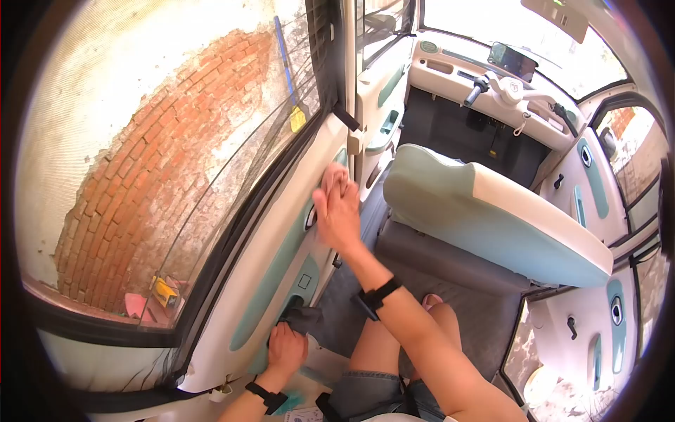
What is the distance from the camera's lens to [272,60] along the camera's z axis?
1188 mm

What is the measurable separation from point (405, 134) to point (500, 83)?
2.032 ft

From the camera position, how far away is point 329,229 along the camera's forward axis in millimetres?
388

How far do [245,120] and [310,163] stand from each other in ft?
4.012

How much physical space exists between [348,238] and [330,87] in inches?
10.75

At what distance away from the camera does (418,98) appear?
1.099 meters

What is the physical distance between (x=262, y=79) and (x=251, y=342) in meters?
1.486

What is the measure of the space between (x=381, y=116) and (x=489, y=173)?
47.6 cm

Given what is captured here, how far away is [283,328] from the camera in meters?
0.413

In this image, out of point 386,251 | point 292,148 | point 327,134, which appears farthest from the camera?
point 386,251

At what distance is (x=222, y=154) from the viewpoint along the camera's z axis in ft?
4.022

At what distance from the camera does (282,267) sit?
1.280 ft

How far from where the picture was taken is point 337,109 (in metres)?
0.393

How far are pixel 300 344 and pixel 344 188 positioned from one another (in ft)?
1.134

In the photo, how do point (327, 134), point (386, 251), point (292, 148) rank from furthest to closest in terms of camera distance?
point (386, 251)
point (327, 134)
point (292, 148)

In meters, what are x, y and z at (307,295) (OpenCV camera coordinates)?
(-0.086, 0.200, 0.465)

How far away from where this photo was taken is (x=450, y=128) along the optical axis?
1.218 m

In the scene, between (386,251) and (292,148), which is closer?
(292,148)

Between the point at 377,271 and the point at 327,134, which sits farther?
the point at 327,134

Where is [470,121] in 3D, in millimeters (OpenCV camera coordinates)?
(851, -587, 1205)

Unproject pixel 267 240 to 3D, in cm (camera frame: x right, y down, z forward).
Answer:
(-11.6, 4.9, 30.8)

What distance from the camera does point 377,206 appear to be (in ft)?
3.684
